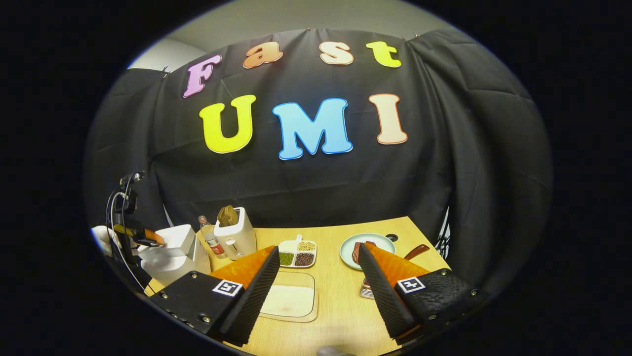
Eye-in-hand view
Which one is deeper in the image, the point at <308, 120> or the point at <356, 235>?
It's the point at <308, 120>.
So how far away from us is the point at <370, 66> in this picture?
Estimated at 62.0 cm.
How much distance separates the camera from the point at <385, 110>?
I'd say 67.8 cm.
From this vantage point, how far off is the point at <207, 155>?
67.3 cm from the camera.
How far off is the point at <372, 84> from whoever took this picture?
Depth: 64.7 cm.
What's the depth to the point at <362, 86>?
That's 64.9 cm.
Checking: how far is the point at <356, 235> from the point at <385, 110>?
It comes to 68.5 cm.
